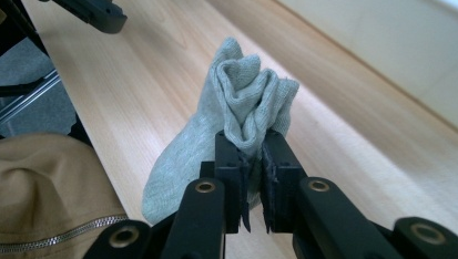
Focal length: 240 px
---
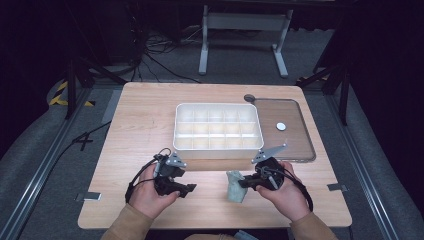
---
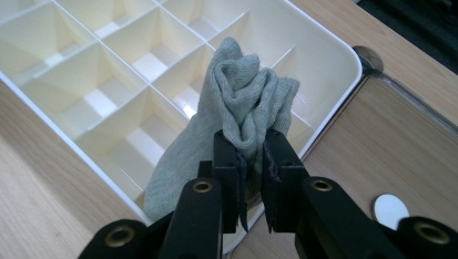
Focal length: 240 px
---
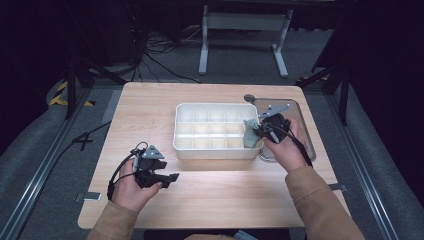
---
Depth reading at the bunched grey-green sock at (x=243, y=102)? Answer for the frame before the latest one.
approx. 3.7 inches
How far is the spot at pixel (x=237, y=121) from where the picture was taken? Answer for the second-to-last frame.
approx. 3.8 inches
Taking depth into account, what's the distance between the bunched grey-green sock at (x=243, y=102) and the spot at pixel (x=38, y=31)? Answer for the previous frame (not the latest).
approx. 8.6 inches
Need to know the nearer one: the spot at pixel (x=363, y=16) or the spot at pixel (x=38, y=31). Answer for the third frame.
the spot at pixel (x=38, y=31)
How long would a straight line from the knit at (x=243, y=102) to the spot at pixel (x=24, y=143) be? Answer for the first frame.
approx. 10.1 inches
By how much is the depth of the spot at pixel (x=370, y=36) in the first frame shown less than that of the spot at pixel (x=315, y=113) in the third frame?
3.3 inches
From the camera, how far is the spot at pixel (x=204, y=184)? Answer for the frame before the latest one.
approx. 2.7 inches
